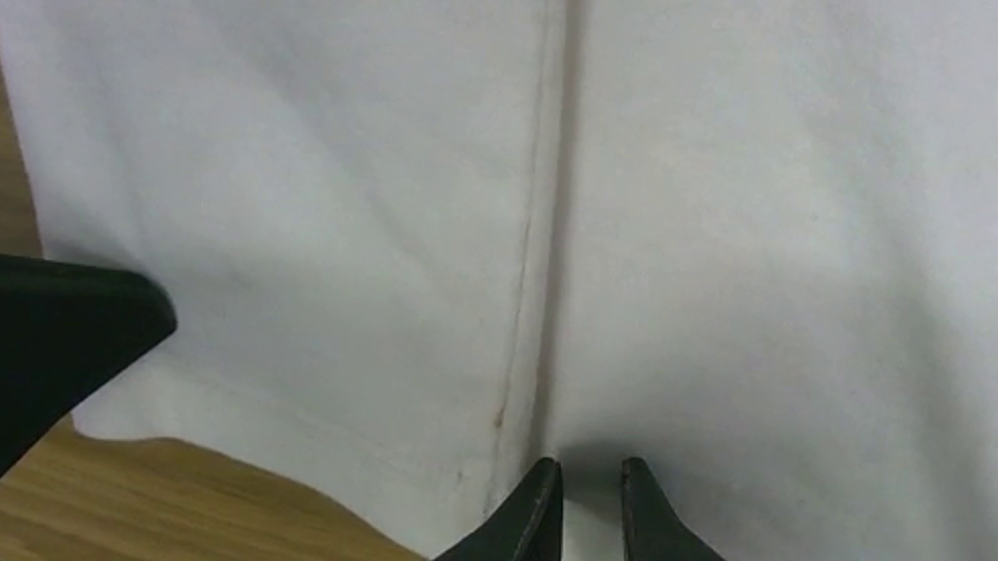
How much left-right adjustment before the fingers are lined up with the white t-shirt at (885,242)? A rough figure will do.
2 inches to the right
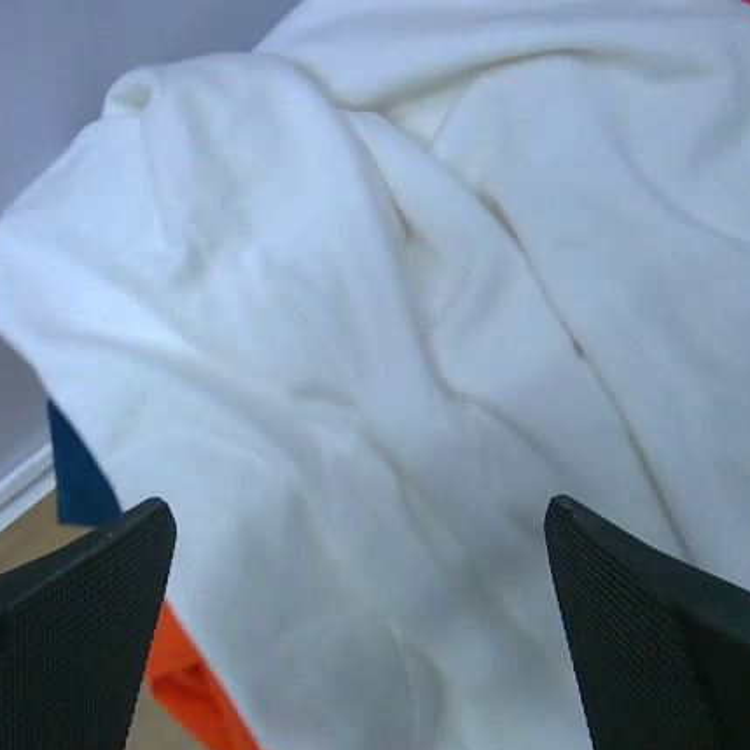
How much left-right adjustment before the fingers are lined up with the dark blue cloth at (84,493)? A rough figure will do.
3 inches to the left
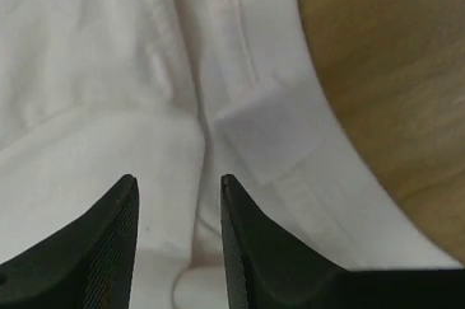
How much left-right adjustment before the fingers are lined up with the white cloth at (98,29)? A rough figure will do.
1 inch to the left
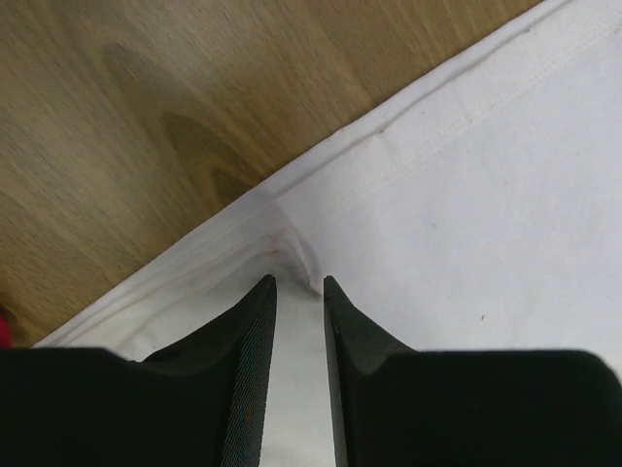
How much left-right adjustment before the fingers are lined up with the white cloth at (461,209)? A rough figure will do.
3 inches to the right
